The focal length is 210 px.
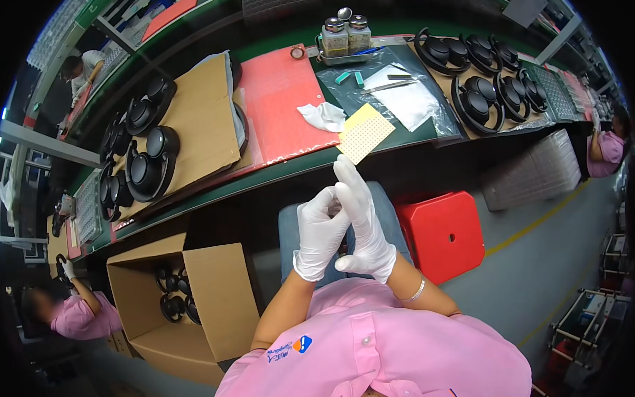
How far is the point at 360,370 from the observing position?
0.570ft

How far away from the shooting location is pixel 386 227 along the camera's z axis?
533 mm

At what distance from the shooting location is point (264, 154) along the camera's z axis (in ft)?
1.41

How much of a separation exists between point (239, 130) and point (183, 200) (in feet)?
0.71

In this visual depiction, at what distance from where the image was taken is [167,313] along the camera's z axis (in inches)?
32.14

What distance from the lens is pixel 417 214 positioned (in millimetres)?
661

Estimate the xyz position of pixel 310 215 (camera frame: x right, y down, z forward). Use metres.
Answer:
(-0.010, 0.023, 0.292)

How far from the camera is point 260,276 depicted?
1185 mm

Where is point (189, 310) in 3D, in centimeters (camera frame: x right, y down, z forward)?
(-64.6, 54.9, 82.1)

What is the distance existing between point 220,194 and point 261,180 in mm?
104

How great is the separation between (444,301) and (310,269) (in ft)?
0.85

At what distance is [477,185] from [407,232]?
806 millimetres

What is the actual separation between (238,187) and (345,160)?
26.8 cm

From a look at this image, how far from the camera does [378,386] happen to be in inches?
5.57

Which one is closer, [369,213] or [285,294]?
[369,213]

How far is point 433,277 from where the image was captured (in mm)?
621

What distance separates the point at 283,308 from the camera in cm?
31.8

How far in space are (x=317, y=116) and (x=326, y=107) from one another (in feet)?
0.09

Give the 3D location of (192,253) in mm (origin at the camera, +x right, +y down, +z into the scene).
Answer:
(-360, 154, 524)
